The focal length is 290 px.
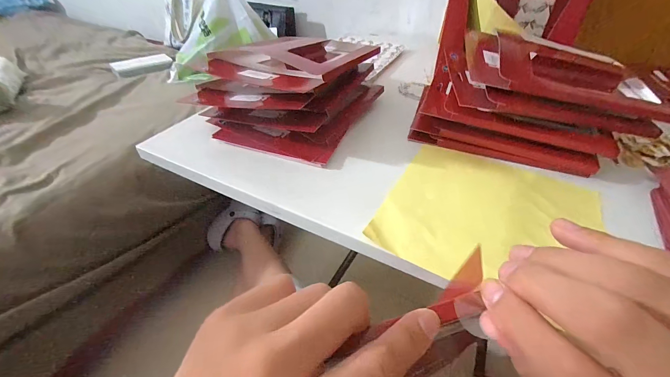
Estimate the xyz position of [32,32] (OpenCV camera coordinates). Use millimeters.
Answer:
(-1137, -586, 1088)

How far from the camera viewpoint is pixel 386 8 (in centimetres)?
84.2

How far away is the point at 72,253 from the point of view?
0.51 meters

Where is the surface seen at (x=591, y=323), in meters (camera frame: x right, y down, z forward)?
(0.076, 0.040, 0.086)

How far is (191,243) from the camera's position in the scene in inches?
28.89

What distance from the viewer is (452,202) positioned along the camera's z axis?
0.33 m

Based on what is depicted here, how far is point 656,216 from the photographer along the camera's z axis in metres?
0.32

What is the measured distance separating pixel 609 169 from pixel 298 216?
0.43m

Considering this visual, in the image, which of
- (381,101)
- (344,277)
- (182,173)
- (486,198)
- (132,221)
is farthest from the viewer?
(344,277)

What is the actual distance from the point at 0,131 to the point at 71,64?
0.39 m

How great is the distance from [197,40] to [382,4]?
52.7 centimetres

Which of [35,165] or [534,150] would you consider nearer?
[534,150]

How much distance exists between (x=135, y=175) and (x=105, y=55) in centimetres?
69.4

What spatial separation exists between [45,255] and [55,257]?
0.049 feet

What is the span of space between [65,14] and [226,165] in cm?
175.9

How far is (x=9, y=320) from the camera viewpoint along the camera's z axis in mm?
412

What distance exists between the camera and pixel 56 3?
1.37 metres

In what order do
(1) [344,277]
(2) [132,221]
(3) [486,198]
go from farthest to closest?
1. (1) [344,277]
2. (2) [132,221]
3. (3) [486,198]

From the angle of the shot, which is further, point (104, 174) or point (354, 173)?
point (104, 174)

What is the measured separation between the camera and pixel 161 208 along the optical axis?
654 millimetres

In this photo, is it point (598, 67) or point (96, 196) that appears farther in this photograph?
point (96, 196)

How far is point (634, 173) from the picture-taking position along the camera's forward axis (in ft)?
1.24

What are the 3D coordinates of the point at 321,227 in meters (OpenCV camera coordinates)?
(-0.014, 0.041, 0.306)
